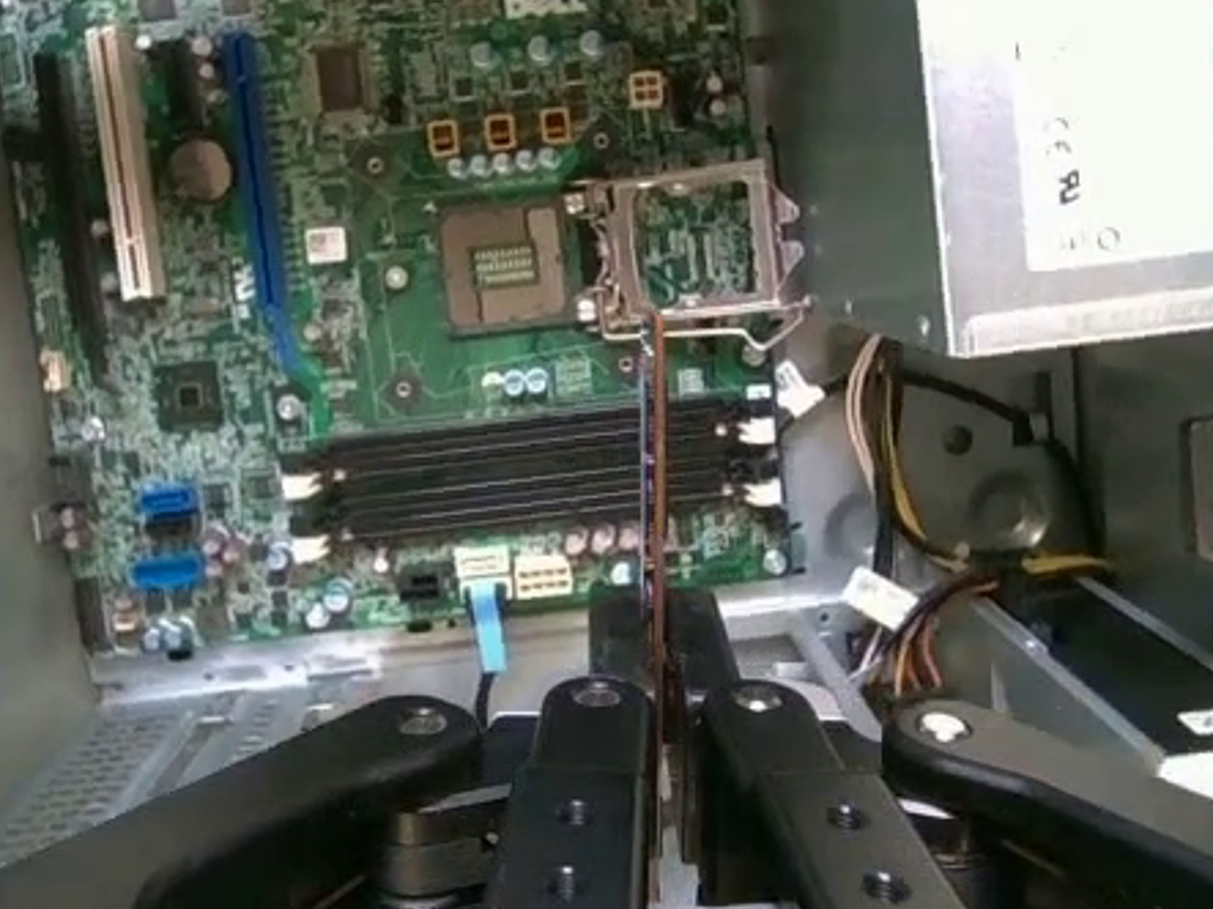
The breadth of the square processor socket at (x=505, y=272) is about 3.9 centimeters.
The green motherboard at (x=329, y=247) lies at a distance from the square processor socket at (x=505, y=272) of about 5.9 centimeters.
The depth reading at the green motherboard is 36.0 centimeters.
